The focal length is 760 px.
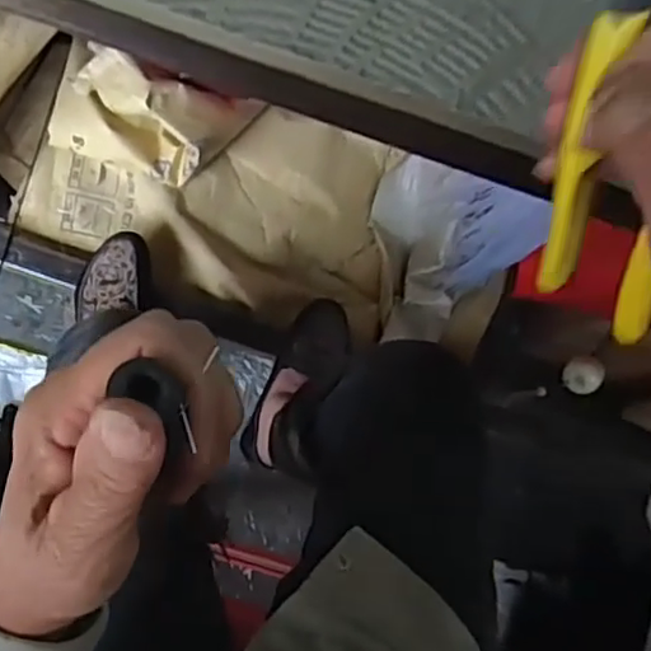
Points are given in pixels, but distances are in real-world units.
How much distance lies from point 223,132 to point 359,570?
0.662 m

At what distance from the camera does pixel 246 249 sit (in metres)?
1.071

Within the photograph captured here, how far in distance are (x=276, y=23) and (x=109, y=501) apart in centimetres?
25.2

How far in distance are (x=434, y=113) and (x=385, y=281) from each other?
0.780 m

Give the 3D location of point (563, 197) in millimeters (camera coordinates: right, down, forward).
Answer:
(79, -42, 289)

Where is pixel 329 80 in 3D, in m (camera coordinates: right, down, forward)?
(-0.001, -0.108, 0.364)

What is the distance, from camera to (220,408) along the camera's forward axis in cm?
21.1

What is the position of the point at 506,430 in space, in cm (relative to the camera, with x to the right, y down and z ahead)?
(25.4, 15.8, 115.5)

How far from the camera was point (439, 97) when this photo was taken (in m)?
0.365

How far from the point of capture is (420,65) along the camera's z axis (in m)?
0.369

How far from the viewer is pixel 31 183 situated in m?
1.001

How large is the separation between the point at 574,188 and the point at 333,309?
717 mm

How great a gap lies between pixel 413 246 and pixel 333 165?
160mm

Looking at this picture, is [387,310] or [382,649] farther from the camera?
[387,310]

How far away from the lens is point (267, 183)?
3.538 ft

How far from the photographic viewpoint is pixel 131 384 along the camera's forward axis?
18.3 centimetres

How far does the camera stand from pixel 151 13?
1.147ft

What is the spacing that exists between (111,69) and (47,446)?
81.9 centimetres

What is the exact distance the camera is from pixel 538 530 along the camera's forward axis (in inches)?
44.56
